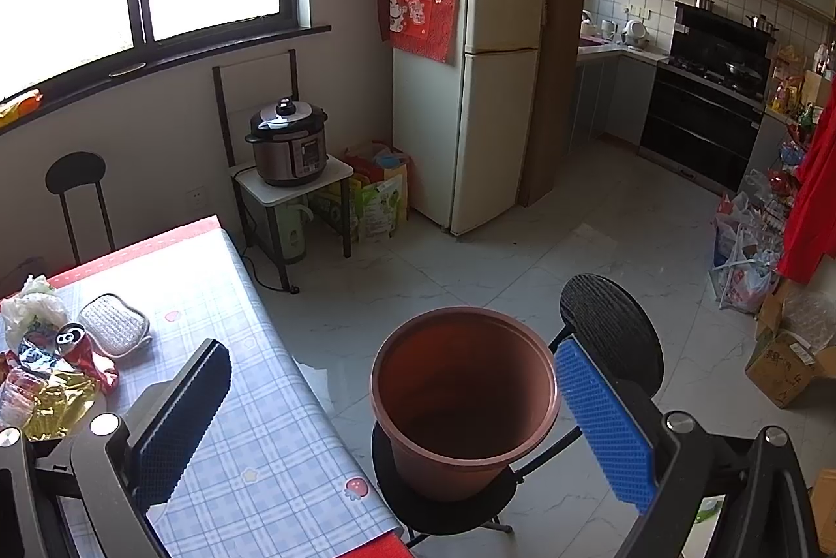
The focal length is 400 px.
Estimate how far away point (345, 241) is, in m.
1.740
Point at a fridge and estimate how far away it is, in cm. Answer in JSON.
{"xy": [478, 78], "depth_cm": 145.7}
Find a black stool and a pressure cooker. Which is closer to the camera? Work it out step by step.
Black stool: pixel (445, 510), depth ≈ 56.1 cm
Pressure cooker: pixel (289, 143), depth ≈ 131.8 cm
Comparison: 56.1 < 131.8
Closer: black stool
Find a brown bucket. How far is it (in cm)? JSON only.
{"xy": [465, 404], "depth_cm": 65.7}
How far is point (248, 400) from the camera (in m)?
0.435
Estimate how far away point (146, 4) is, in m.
1.145
